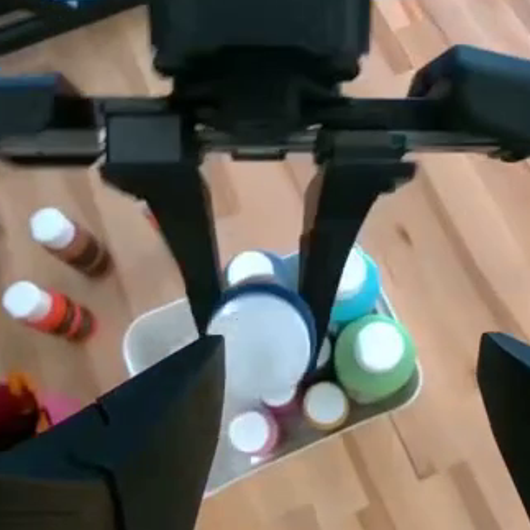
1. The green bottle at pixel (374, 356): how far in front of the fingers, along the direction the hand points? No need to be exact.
Along the tool axis, the green bottle at pixel (374, 356) sits beyond the tool tip by 0.17 meters.
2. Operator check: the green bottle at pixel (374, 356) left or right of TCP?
To center on the green bottle at pixel (374, 356), the arm must translate right.
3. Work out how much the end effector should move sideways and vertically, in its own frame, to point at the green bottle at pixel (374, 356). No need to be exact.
To center the green bottle at pixel (374, 356) on the tool axis, the gripper moves 0.02 meters right and 0.10 meters down.
